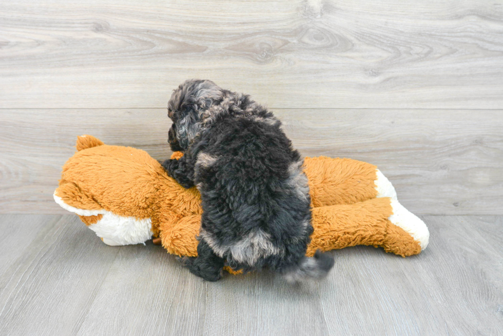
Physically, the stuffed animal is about 24 in in length.
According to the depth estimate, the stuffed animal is 28 in from the camera.
